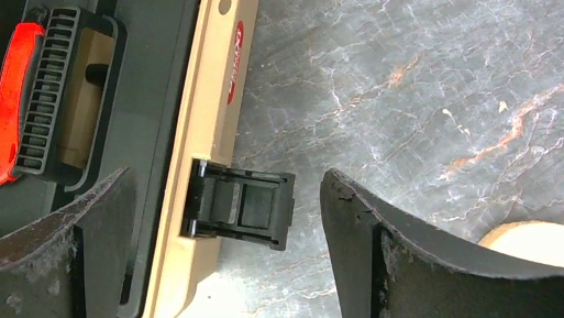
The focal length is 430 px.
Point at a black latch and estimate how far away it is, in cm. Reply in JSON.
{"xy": [241, 207], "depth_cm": 30.5}
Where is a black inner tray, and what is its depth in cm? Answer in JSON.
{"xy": [159, 7], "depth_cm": 35.3}
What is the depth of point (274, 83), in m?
0.451
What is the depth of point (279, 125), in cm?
44.1
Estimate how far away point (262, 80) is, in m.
0.455
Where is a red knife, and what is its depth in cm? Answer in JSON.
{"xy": [2, 110], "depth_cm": 35.1}
